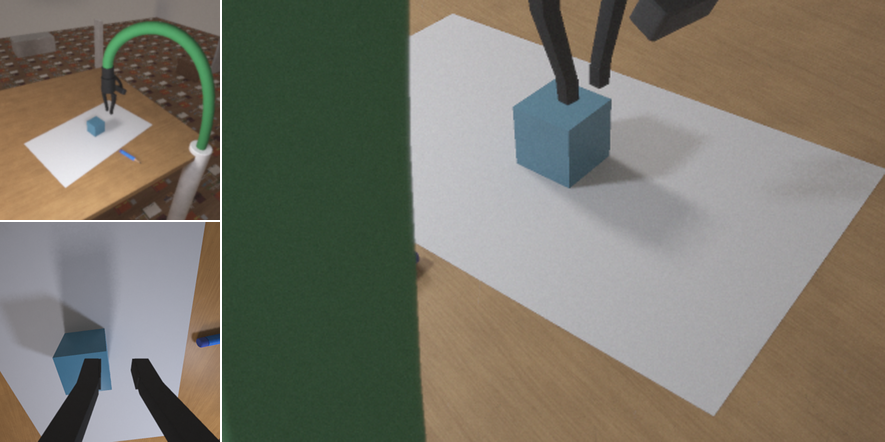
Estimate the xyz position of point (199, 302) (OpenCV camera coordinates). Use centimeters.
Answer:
(12.1, -4.0, 18.9)

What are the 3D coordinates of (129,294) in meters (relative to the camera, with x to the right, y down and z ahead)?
(0.024, -0.049, 0.176)

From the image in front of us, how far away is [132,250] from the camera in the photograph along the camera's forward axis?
0.508 ft

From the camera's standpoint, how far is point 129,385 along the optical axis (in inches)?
9.85

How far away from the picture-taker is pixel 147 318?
19.4 cm

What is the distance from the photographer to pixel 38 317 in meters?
0.181

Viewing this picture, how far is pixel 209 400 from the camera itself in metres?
0.286

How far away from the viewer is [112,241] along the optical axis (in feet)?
0.490

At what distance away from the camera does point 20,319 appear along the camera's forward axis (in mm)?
180

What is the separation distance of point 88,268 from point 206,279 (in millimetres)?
149

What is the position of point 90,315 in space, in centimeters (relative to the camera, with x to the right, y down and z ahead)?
(-2.7, -2.2, 18.5)

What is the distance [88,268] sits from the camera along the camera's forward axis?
15.9cm

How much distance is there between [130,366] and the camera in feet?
0.756

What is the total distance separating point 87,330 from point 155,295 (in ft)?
0.341

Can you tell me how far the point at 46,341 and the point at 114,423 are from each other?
237mm

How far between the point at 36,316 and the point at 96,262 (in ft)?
0.348

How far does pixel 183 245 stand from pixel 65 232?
0.431 feet
